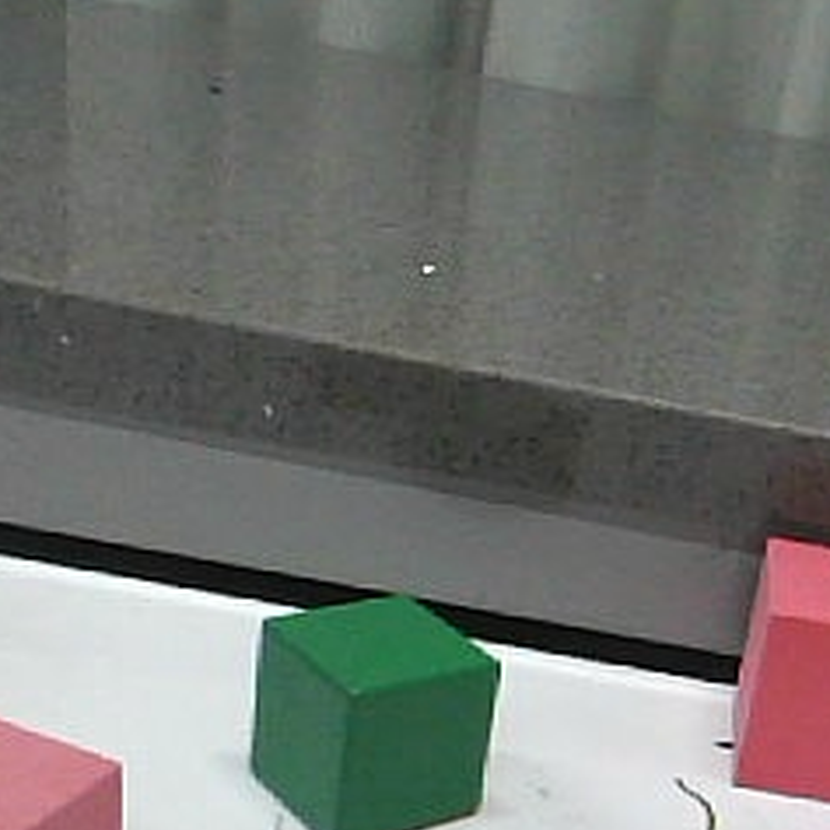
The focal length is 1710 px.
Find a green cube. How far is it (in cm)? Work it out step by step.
Pixel: (369, 726)
Edge pixels: (253, 723), (488, 723)
Size in the image = 488 − 253 = 235 px
Real size ≈ 6.6 cm
Depth = focal length × real size / size in the image = 1710 × 6.6 / 235 = 48.0 cm
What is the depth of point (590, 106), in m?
1.087
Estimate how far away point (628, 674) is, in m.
0.587
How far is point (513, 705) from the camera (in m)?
0.552
